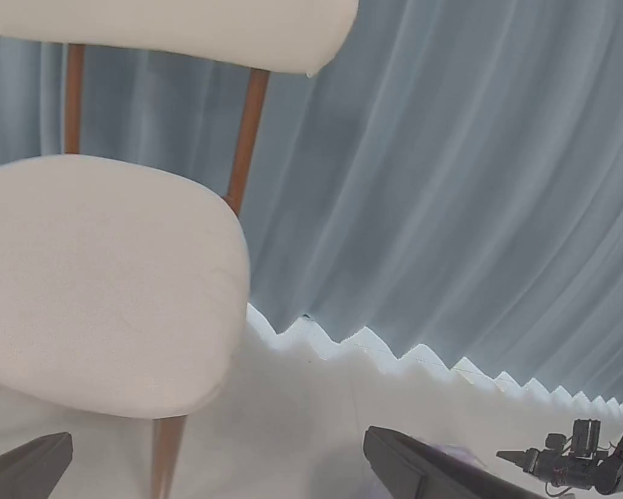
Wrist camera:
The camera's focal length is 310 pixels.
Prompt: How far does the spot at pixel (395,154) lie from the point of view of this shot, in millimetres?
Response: 680 mm

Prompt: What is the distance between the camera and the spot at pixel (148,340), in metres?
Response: 0.19 m

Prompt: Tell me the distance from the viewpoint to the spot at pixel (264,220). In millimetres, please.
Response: 741 mm

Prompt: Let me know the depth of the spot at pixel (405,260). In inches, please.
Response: 33 in

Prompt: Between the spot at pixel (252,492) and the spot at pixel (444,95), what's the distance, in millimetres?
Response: 829 mm

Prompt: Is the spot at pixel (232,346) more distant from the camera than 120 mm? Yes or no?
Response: yes

